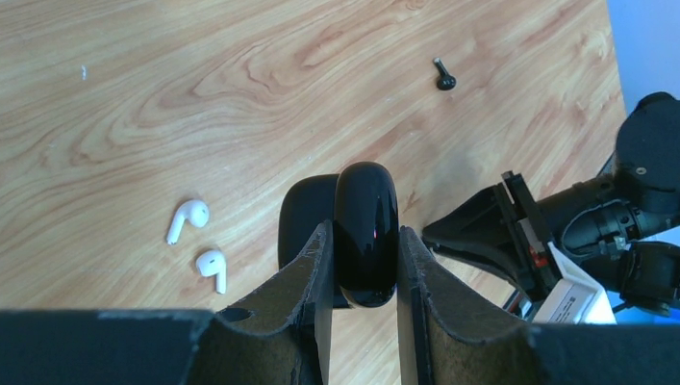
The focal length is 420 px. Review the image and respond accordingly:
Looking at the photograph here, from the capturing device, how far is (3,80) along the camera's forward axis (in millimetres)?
216

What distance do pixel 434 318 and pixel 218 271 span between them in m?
0.231

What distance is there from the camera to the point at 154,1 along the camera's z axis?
0.251 meters

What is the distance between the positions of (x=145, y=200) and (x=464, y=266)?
32.1 cm

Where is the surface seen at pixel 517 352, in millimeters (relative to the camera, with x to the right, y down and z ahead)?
(18, 16, 40)

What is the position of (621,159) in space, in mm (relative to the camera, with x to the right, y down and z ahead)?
(170, -20, 236)

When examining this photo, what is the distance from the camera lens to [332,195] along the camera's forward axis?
15.9cm

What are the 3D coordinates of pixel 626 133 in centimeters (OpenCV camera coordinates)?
(17.5, -3.6, 23.8)

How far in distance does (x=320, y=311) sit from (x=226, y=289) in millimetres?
216

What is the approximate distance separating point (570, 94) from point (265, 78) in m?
0.463

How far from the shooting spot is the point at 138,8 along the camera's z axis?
246 mm

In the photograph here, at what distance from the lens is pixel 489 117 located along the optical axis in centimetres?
45.1

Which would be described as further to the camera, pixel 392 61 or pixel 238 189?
pixel 392 61

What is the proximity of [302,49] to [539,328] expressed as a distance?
30.1cm

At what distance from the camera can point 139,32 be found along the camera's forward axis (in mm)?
248

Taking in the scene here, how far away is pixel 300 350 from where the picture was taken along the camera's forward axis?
69mm

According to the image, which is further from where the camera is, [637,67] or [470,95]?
[637,67]

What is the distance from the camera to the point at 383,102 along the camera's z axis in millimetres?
359

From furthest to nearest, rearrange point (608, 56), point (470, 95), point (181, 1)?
1. point (608, 56)
2. point (470, 95)
3. point (181, 1)

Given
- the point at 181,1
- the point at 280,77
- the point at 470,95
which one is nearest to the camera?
the point at 181,1

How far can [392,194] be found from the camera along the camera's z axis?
14.7cm

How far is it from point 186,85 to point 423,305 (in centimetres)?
23.2

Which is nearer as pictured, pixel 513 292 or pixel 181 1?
pixel 181 1
